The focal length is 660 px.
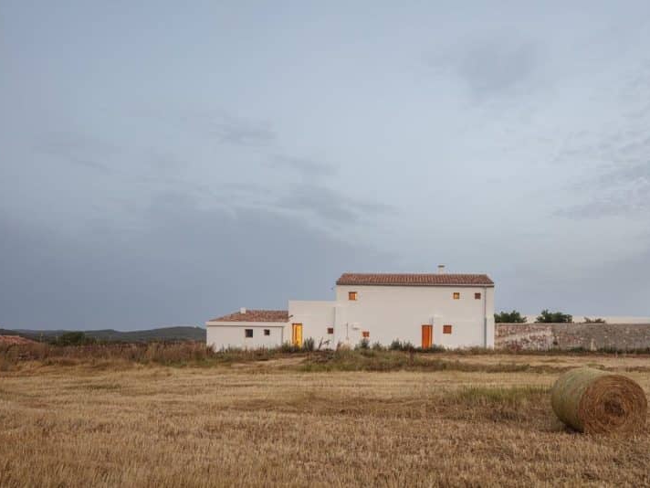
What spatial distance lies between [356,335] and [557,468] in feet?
111

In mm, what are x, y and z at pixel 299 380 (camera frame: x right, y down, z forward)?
(-733, 4004, 19350)

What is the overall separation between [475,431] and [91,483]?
20.0 feet

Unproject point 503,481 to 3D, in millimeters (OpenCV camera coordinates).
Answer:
(1971, 2618, 7240)

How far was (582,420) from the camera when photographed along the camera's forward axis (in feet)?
35.0

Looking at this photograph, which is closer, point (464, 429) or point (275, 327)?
point (464, 429)

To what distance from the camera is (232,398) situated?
14998 mm

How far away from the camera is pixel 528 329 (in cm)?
4164

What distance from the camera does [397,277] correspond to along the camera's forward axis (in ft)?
142

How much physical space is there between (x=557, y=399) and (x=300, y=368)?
45.1ft

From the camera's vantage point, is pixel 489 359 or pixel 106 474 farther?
pixel 489 359

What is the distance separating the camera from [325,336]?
4207cm

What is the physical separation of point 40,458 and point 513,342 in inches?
1466

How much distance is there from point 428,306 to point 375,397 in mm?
27105

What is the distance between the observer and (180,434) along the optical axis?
33.0 ft

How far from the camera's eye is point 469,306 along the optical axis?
4120 centimetres

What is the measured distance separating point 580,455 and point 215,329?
33.8 meters

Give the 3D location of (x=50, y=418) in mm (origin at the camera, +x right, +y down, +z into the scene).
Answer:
(-4643, 2948, 11284)

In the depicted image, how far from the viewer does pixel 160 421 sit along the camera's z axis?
1124 centimetres

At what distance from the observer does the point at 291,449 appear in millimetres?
8895

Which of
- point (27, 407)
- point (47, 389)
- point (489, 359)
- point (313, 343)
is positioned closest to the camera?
point (27, 407)

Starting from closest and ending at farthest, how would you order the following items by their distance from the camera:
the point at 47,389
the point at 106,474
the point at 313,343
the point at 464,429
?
1. the point at 106,474
2. the point at 464,429
3. the point at 47,389
4. the point at 313,343

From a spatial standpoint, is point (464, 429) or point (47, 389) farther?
point (47, 389)
